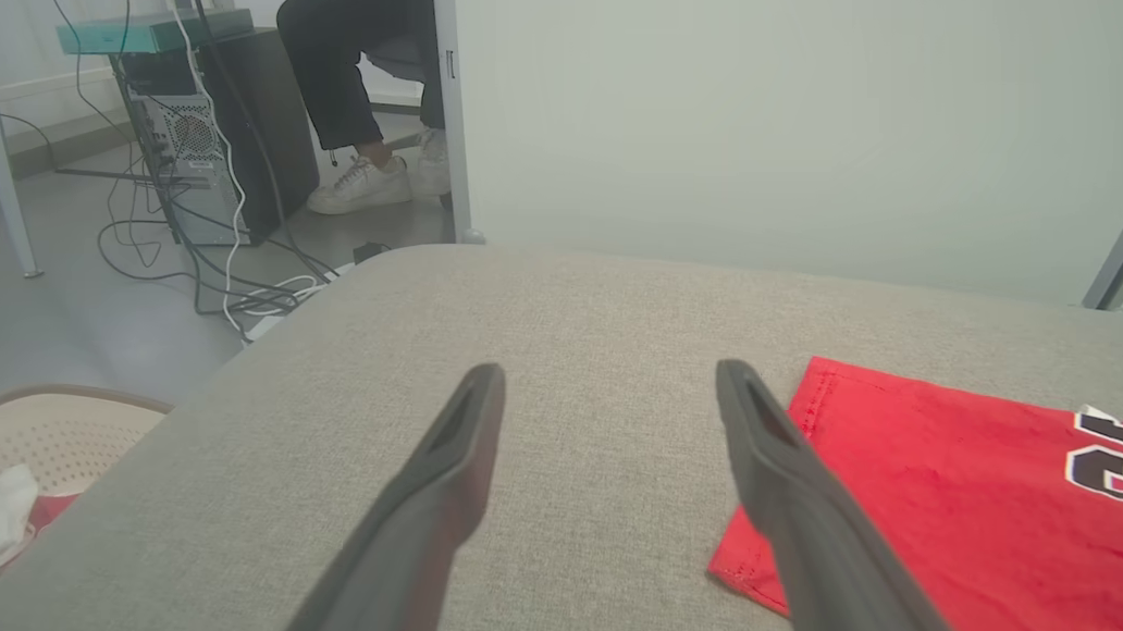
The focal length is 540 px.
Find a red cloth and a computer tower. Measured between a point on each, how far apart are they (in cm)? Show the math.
Red cloth: pixel (1102, 615), depth: about 20.9 cm
Computer tower: pixel (169, 109), depth: about 113.3 cm
Gap in the image plane: about 134.0 cm
Depth gap = 113.3 - 20.9 = 92.4 cm
Total distance = sqrt(gap in the image plane^2 + depth gap^2) = sqrt(134.0^2 + 92.4^2) = 162.8 cm
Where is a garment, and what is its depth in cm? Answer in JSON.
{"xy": [362, 8], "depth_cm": 135.5}
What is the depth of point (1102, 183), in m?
0.70
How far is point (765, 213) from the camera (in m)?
0.80
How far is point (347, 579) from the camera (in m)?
0.06
